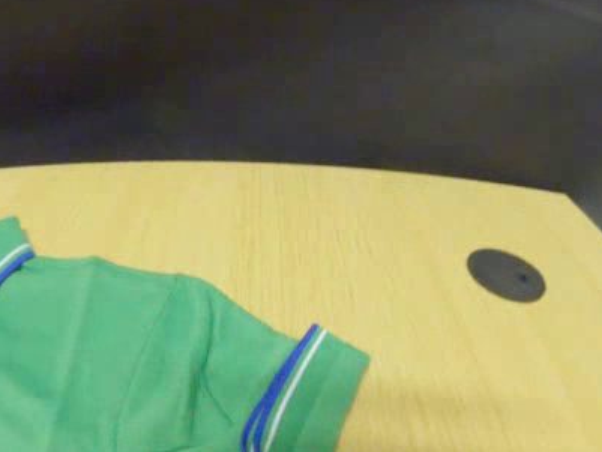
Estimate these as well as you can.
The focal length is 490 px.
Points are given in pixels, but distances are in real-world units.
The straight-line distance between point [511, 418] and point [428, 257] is 13.9 centimeters.
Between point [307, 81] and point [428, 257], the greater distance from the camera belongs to point [307, 81].
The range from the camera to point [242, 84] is 39.2 centimeters.
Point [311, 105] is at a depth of 40.6 centimeters.
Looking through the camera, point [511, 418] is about 18.8 centimeters away.
